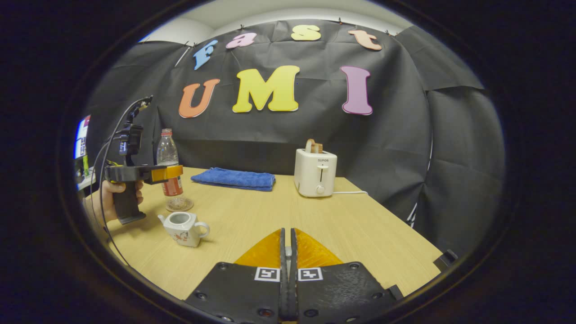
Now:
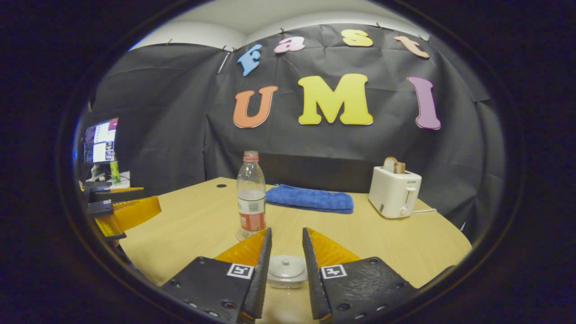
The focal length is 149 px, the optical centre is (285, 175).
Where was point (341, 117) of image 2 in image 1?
[269, 105]
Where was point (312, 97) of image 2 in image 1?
[246, 88]
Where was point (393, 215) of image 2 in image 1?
[310, 194]
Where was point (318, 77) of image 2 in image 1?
[255, 70]
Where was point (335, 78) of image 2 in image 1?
[270, 70]
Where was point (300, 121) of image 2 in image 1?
[234, 110]
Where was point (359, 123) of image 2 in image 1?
[285, 110]
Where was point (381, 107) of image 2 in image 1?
[308, 95]
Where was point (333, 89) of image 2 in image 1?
[265, 80]
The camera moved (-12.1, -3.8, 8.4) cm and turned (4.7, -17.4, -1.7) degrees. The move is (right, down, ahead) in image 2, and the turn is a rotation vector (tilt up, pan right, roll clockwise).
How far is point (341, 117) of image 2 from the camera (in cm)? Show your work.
Match in image 1: (269, 105)
Lens distortion: too large to triangulate
Estimated depth ≈ 61.8 cm
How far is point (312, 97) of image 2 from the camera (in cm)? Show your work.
Match in image 1: (246, 88)
Lens distortion: too large to triangulate
Estimated depth ≈ 65.6 cm
